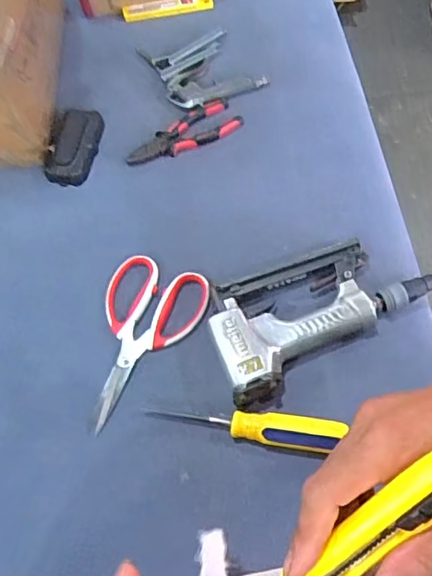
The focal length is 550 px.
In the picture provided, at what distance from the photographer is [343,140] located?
2.360ft

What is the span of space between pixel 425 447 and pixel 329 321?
29.7cm

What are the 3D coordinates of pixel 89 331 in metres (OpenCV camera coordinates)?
(-0.132, 0.045, 0.605)

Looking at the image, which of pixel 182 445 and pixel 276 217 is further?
pixel 276 217

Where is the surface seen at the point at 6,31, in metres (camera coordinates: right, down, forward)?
(-0.219, -0.271, 0.587)

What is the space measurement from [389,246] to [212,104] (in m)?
0.303

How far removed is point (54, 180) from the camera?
68.7cm

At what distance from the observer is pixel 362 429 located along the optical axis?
28.9 centimetres

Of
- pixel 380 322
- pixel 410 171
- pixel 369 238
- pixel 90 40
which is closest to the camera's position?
pixel 380 322

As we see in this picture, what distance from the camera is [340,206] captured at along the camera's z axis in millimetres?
683

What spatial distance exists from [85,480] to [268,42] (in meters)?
0.619

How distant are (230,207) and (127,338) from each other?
8.01 inches

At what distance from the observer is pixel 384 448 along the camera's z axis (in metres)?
0.273

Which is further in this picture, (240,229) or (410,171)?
(410,171)

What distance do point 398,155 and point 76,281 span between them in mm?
1267

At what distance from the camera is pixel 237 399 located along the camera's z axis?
0.535 m

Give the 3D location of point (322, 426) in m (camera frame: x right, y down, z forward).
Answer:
(0.103, 0.131, 0.522)

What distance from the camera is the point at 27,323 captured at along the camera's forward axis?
619 mm

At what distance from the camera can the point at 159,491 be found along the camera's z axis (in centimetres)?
53.0

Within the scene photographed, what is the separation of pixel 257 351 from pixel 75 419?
0.190 meters

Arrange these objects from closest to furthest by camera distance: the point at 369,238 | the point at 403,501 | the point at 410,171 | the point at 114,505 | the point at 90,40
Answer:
the point at 403,501
the point at 114,505
the point at 369,238
the point at 90,40
the point at 410,171

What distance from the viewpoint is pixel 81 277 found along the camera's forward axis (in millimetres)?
631

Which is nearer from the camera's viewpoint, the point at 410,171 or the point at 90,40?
the point at 90,40
